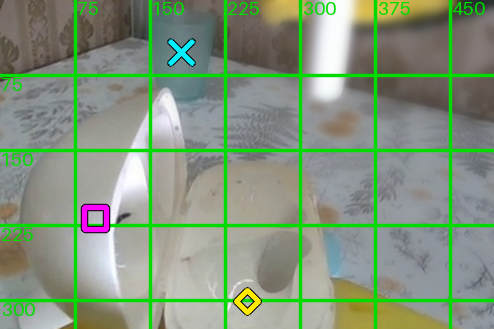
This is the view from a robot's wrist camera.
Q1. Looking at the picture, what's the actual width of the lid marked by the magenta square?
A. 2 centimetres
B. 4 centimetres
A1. A. 2 centimetres

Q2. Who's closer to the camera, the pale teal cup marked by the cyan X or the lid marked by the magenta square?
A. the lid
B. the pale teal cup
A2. A. the lid

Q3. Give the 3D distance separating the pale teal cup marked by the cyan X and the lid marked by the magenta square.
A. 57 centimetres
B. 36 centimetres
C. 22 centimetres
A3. A. 57 centimetres

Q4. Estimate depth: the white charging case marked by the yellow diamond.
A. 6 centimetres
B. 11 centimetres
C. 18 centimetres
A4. A. 6 centimetres

